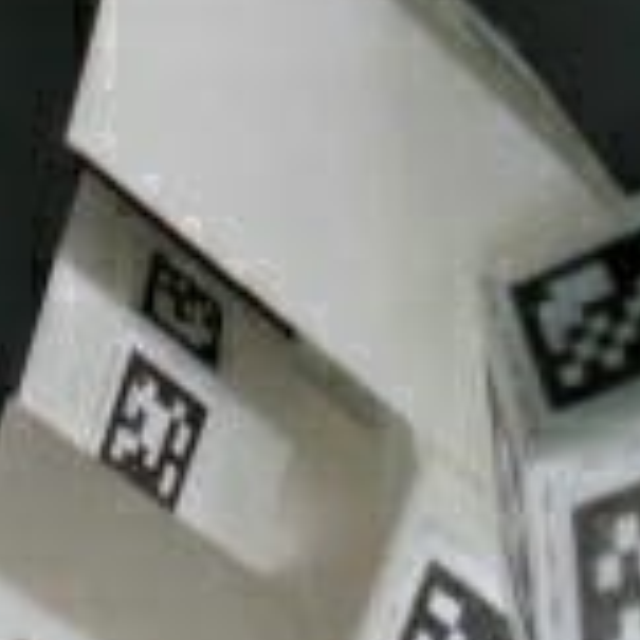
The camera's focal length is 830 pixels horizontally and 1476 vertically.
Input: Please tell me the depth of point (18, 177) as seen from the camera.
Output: 21.1 centimetres
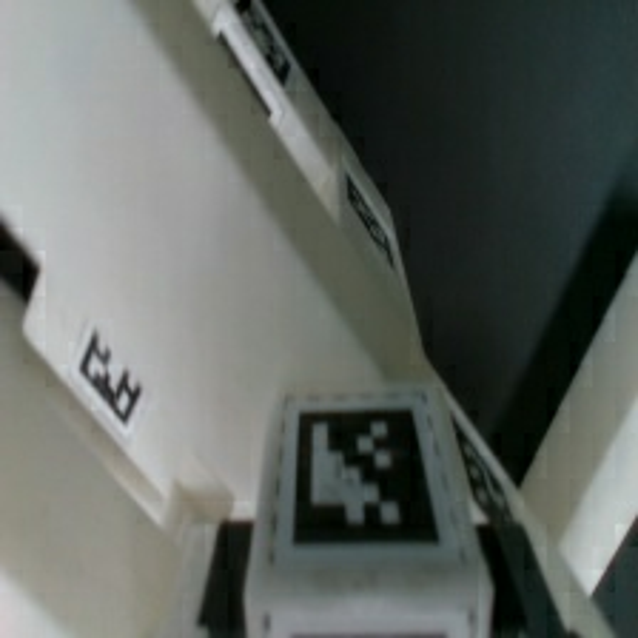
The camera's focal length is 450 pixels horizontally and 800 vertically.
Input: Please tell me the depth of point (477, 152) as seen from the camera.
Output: 16.9 centimetres
